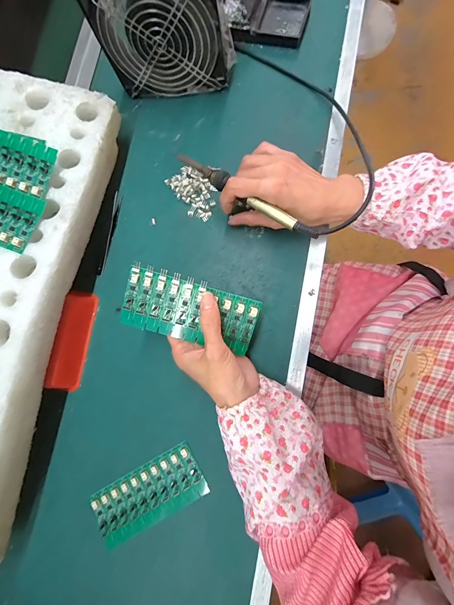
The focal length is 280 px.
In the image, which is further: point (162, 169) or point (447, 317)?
point (162, 169)

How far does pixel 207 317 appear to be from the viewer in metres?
0.265

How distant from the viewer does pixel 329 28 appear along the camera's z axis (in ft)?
1.287

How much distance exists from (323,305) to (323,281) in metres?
0.042

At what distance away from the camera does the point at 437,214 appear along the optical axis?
282 mm

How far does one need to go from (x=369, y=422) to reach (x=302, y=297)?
0.213 metres

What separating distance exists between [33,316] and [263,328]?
0.251 meters

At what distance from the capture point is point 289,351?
1.089ft

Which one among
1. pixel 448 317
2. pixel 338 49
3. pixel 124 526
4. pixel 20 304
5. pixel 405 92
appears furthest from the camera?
pixel 405 92

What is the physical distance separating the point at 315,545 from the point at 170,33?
1.832 ft

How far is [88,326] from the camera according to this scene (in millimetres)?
368

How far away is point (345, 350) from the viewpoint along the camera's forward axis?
43.5 centimetres

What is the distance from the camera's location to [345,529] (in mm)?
247

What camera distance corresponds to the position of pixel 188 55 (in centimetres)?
34.6

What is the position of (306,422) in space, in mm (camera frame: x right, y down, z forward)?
(80, 122, 280)

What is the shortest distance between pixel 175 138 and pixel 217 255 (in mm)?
190

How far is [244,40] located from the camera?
400 mm

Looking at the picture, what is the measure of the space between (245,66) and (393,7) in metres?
1.405

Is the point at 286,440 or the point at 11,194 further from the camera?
the point at 11,194

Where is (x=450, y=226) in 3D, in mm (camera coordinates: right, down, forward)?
(247, -84, 304)

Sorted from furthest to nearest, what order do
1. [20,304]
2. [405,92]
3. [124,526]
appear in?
[405,92] > [124,526] > [20,304]

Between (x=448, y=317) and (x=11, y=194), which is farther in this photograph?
(x=11, y=194)

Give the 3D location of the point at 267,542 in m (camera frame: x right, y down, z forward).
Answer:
(0.037, 0.222, 0.255)
